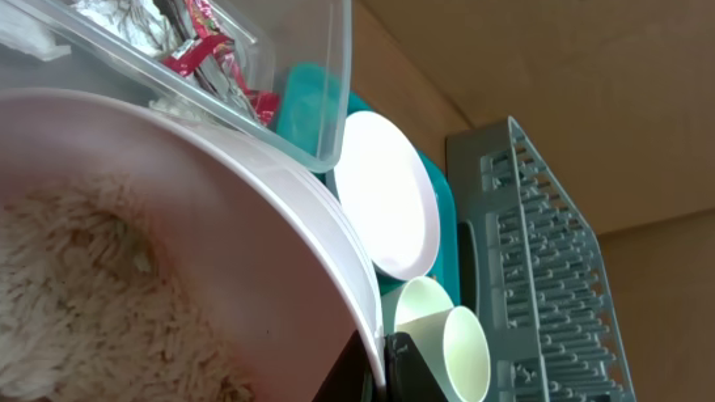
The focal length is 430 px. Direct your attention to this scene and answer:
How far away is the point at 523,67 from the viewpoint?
0.664 metres

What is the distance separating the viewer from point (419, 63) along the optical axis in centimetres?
67.0

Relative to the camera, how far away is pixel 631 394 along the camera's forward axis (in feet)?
2.462

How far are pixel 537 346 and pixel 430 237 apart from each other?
16.5cm

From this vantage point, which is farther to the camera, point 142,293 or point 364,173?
point 364,173

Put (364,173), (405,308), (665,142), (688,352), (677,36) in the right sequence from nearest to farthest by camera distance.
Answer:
1. (405,308)
2. (364,173)
3. (677,36)
4. (665,142)
5. (688,352)

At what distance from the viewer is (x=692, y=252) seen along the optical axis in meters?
0.979

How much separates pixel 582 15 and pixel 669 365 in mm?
839

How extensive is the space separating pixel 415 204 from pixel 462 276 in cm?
11.8

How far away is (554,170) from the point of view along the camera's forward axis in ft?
2.890

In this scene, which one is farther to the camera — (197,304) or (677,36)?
(677,36)

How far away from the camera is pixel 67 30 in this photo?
0.165 m

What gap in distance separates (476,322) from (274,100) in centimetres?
24.5

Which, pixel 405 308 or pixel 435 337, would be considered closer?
pixel 435 337

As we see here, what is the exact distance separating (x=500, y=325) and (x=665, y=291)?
30.48 inches

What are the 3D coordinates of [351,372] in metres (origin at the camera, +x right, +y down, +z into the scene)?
(-0.001, 0.029, 0.072)

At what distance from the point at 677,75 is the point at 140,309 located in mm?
812

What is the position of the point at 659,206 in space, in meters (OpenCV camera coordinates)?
(0.716, 0.013, 0.961)

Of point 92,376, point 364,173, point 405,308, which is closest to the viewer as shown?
point 92,376

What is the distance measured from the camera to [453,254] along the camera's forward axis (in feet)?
1.778

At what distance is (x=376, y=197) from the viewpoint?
452 millimetres

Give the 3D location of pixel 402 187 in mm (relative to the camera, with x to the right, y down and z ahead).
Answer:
(53, -15, 496)

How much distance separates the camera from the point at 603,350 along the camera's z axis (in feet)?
2.450
